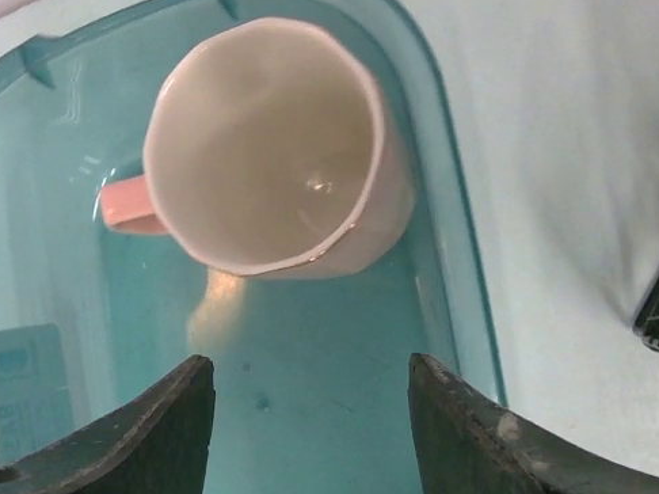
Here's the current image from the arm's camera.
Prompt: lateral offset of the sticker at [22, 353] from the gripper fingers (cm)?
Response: left: 15.2

